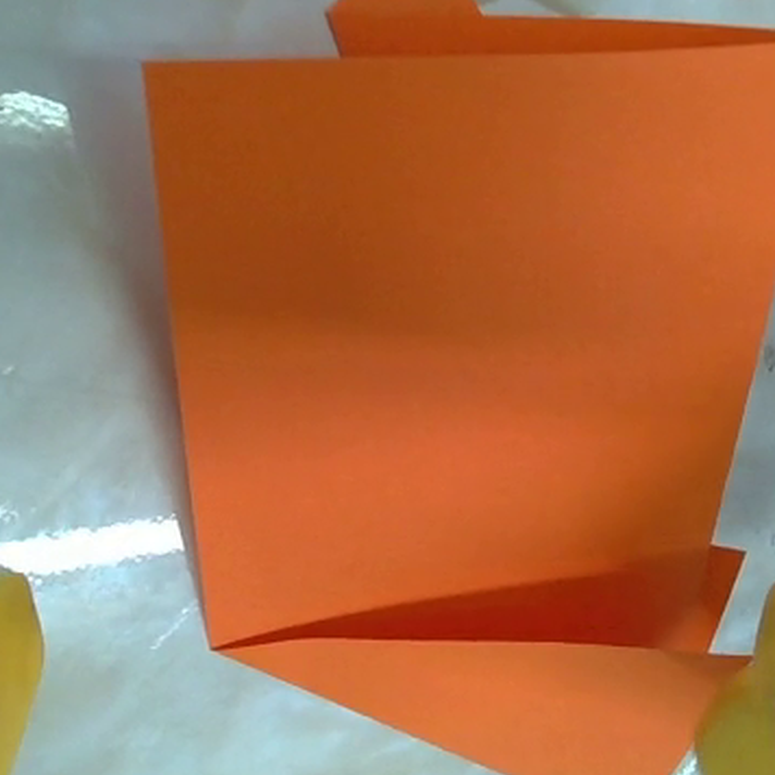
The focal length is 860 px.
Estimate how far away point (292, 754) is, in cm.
15.6
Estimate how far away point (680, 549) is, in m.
0.160
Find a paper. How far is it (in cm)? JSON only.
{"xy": [477, 244], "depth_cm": 12.0}
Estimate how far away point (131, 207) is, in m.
0.120
